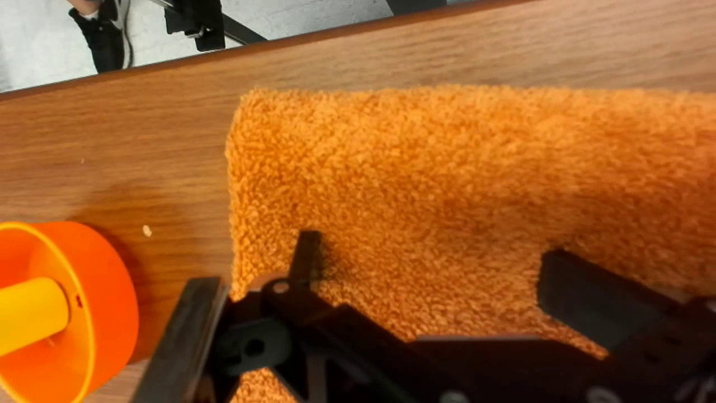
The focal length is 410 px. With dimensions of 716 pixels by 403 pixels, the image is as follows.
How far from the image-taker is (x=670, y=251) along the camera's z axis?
13.6 centimetres

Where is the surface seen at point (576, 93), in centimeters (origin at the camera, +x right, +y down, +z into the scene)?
(7.3, -3.7, 13.8)

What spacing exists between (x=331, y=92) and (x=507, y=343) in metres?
0.112

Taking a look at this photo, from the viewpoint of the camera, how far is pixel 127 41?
121.6 centimetres

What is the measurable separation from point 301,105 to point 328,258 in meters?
0.061

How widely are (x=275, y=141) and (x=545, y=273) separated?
111 mm

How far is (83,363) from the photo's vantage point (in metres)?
0.204

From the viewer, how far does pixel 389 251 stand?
15.8 cm

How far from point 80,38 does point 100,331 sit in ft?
4.709

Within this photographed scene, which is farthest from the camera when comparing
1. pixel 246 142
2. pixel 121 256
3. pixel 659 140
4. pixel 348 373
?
pixel 121 256

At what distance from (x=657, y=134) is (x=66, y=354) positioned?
0.274 metres

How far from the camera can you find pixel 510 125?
14.1 cm

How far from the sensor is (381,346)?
8.5 cm

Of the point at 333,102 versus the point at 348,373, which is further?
the point at 333,102

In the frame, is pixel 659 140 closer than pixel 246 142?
Yes

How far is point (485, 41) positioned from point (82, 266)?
0.185 m

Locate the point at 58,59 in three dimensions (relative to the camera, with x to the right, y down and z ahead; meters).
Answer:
(-0.952, -0.456, 1.296)

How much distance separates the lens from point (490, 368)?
8.7 centimetres

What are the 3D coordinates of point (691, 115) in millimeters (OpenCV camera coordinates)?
(105, -28, 130)

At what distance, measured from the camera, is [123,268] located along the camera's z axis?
7.61 inches

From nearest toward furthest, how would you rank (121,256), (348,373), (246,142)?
1. (348,373)
2. (246,142)
3. (121,256)

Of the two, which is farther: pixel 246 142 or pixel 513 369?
pixel 246 142

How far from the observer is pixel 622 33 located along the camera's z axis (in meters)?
0.136
